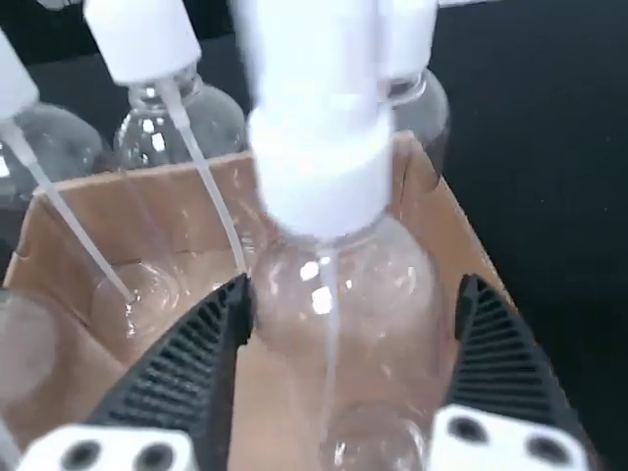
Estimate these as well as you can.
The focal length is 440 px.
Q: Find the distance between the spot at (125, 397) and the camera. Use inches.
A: about 3.4 inches
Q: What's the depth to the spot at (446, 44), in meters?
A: about 0.302 meters
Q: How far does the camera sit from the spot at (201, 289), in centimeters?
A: about 20.0 centimeters
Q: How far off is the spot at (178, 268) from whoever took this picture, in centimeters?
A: about 20.2 centimeters
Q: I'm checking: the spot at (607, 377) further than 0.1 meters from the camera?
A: yes
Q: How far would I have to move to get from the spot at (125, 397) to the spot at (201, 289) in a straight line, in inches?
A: about 4.5 inches
